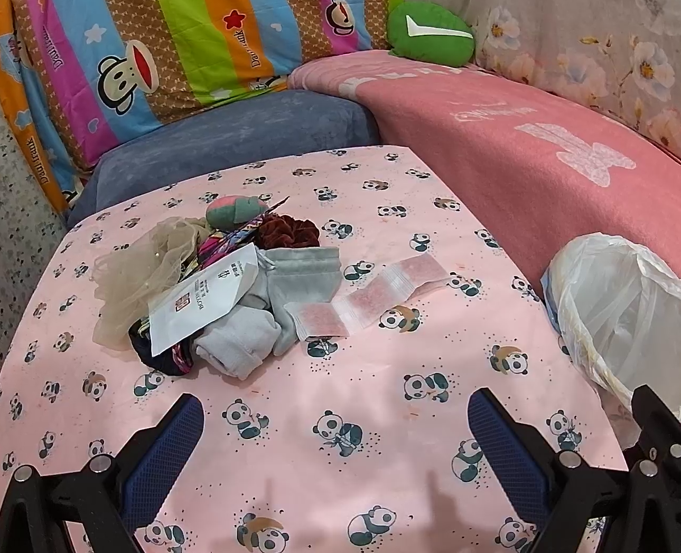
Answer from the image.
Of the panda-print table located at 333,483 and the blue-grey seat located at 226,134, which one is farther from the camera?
The blue-grey seat.
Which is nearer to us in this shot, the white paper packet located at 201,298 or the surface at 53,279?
The white paper packet located at 201,298.
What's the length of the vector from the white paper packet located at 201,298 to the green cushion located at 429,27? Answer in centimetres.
About 131.8 cm.
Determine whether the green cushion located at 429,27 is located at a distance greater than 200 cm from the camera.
No.
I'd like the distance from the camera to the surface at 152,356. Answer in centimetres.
About 22.2 cm.
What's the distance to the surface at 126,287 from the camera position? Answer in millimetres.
About 249 mm.
